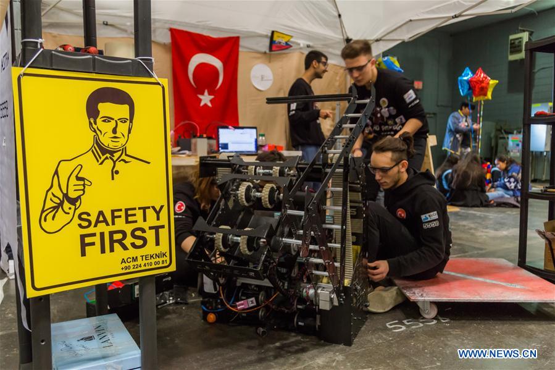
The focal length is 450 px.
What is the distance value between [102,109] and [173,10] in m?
4.42

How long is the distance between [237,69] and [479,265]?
4022mm

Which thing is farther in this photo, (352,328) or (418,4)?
(418,4)

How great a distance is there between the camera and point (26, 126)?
3.68 ft

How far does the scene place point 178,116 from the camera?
18.2ft

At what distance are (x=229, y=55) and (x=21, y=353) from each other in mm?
4877

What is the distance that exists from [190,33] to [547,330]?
15.7 feet

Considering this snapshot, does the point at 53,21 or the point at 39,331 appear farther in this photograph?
the point at 53,21

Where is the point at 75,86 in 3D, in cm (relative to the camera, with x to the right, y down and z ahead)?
(-54, -26, 120)

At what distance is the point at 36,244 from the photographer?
1.17 metres

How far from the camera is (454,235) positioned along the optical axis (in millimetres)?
4848

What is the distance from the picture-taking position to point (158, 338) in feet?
7.23

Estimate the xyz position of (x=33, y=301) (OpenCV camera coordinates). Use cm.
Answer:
(-66, 31, 121)

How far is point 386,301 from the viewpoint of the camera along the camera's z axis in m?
2.57

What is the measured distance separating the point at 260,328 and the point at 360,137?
1751 mm

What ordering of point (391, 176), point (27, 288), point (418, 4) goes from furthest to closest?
point (418, 4) > point (391, 176) > point (27, 288)

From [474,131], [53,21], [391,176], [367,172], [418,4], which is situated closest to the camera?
[391,176]

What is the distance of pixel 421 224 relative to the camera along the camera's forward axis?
2.56 m

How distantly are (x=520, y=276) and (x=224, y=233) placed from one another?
204cm

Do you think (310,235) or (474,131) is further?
(474,131)

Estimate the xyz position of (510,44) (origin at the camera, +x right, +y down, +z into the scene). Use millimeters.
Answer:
(5627, -3394, 10852)

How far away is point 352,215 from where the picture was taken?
2.25 meters

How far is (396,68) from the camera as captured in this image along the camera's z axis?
7.76 meters
